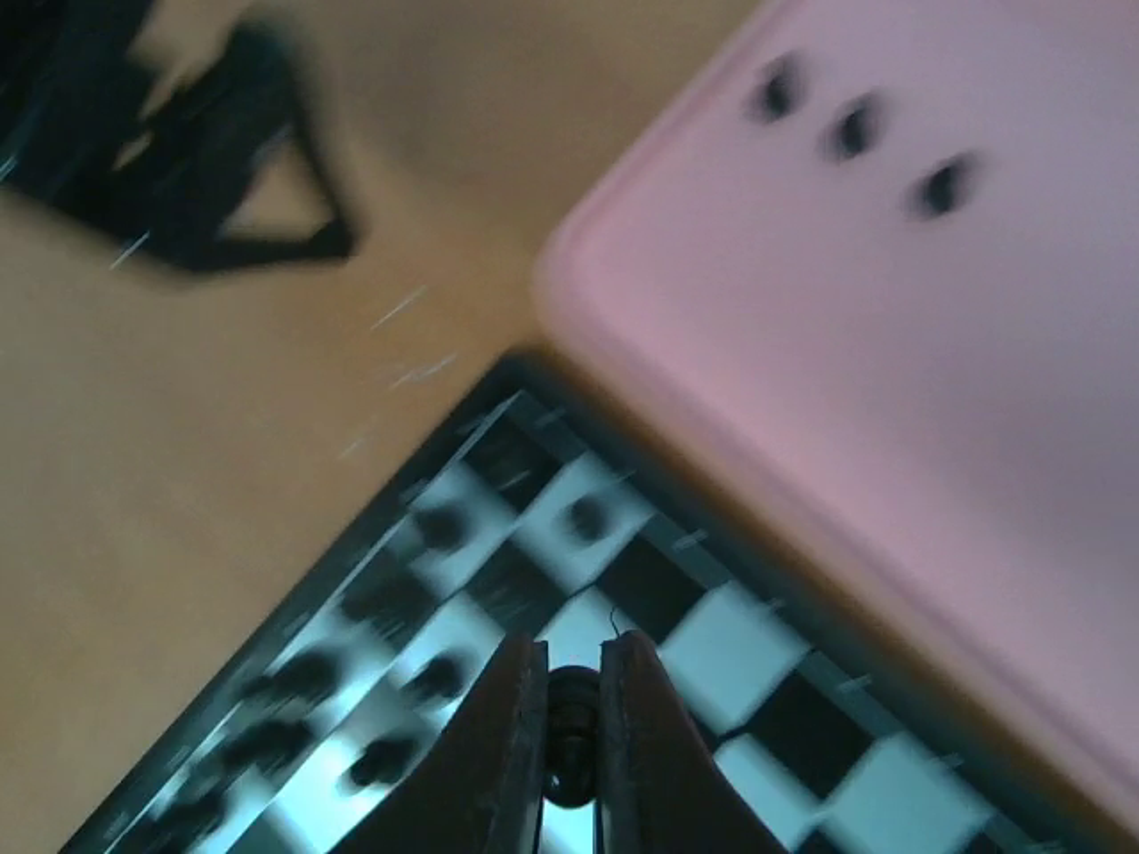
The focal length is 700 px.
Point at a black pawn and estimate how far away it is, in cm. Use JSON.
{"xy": [385, 760], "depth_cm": 22.9}
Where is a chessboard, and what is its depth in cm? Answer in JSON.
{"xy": [527, 523], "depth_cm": 23.6}
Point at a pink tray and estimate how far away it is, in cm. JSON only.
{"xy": [912, 386], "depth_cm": 23.6}
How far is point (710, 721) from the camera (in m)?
0.213
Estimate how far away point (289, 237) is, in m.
0.201
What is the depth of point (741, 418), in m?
0.244
